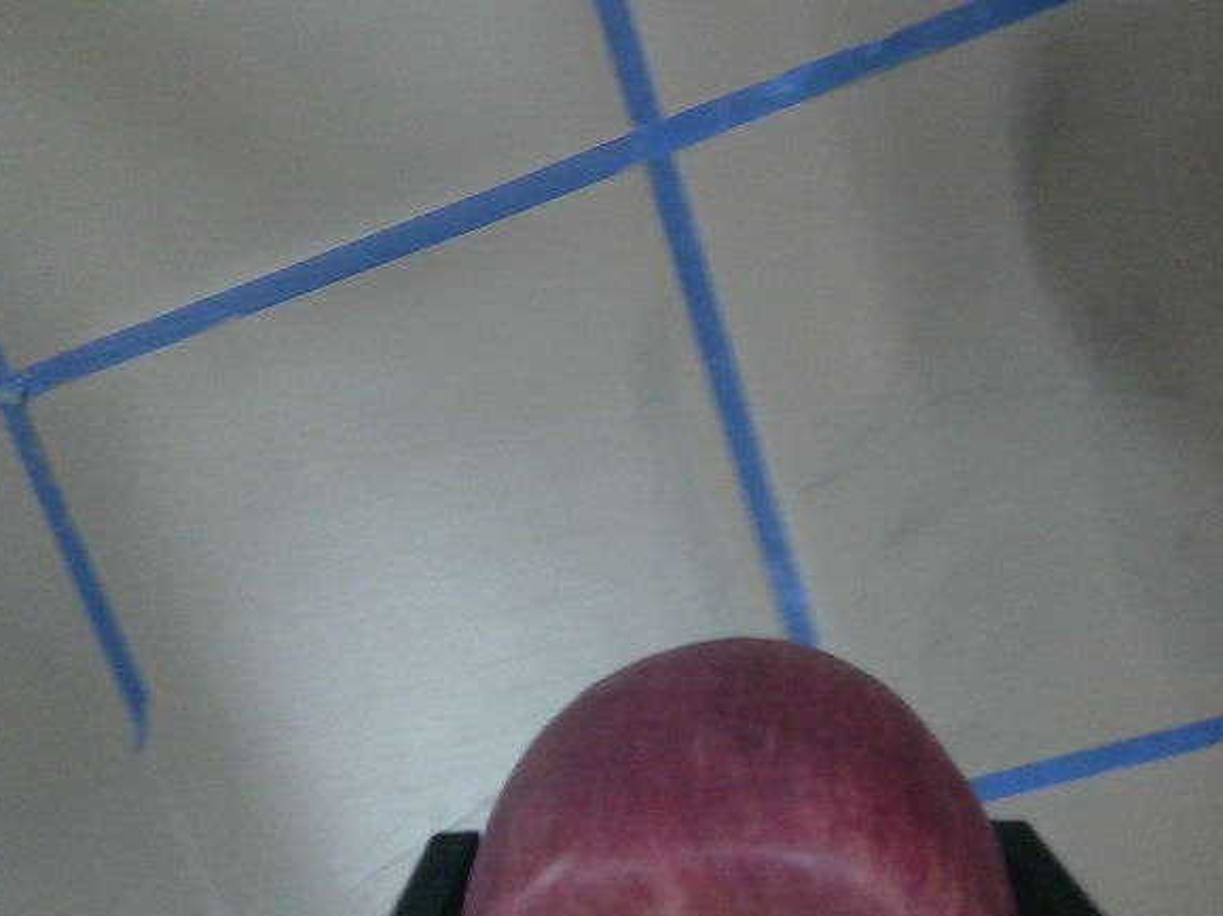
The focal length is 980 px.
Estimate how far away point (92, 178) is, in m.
0.326
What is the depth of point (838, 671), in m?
0.149
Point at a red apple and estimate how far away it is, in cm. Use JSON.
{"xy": [735, 834], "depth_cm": 11.9}
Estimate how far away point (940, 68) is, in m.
0.291
